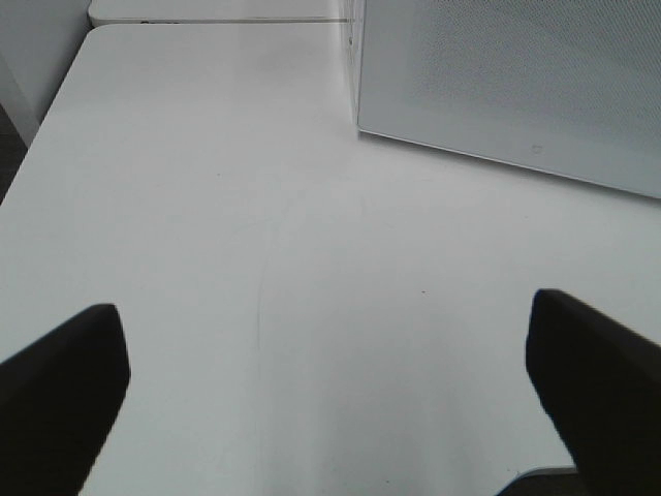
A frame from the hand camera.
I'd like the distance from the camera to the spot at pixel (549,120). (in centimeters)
45.9 centimeters
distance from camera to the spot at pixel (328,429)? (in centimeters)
35.0 centimeters
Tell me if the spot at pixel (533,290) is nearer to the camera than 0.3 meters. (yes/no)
No
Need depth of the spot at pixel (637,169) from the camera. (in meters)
0.469 meters
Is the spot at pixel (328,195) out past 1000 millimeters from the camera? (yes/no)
No
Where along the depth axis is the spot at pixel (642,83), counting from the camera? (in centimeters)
40.8 centimeters
